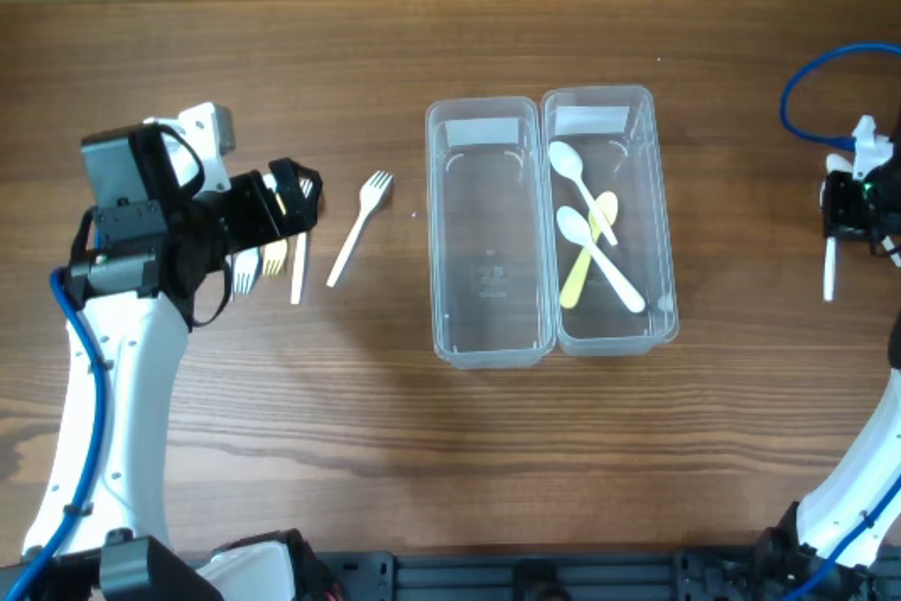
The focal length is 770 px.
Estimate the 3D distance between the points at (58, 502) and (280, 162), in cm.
35.6
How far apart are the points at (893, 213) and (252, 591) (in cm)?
71.8
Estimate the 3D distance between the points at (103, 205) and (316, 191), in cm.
21.4
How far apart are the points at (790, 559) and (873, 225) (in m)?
0.385
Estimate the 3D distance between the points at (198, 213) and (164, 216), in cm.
6.4
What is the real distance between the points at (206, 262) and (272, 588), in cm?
27.6
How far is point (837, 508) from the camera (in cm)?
64.5
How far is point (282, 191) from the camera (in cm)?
69.1
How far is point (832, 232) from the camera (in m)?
0.870
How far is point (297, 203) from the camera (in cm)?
69.1
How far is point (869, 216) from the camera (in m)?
0.839
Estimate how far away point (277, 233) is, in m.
0.685
